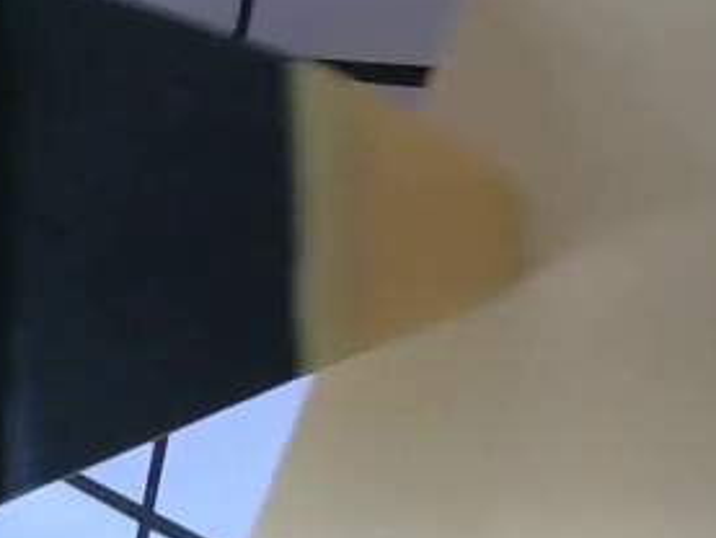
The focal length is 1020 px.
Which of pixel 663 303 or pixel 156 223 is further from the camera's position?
pixel 663 303

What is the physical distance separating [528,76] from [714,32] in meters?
0.03

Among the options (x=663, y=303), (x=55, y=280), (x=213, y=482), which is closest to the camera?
(x=55, y=280)

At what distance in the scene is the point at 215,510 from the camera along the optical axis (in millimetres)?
208

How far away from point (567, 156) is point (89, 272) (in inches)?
3.53

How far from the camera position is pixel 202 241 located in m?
0.11

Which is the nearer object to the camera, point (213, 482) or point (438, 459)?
point (438, 459)

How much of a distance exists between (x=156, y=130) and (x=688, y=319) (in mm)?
87

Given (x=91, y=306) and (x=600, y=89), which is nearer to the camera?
(x=91, y=306)

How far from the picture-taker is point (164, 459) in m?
0.22

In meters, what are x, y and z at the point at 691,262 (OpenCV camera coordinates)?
(0.049, -0.001, 0.157)

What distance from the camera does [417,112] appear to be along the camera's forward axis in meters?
0.19

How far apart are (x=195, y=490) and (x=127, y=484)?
0.068 feet

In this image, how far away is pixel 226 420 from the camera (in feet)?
0.68

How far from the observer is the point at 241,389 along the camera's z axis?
0.11 metres

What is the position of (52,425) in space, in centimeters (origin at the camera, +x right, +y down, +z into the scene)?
(-3.3, 1.7, 10.6)

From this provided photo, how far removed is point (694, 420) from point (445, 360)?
4.3 centimetres

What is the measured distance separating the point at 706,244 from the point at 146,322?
8.8 centimetres

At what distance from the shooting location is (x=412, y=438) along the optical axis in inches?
7.17

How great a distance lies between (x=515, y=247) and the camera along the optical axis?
0.570ft

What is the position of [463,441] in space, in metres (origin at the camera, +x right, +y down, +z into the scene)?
(0.018, 0.029, 0.176)

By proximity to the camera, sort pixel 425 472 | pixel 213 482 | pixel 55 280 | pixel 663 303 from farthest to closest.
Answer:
pixel 213 482, pixel 425 472, pixel 663 303, pixel 55 280

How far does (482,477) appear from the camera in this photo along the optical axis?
17.4 cm
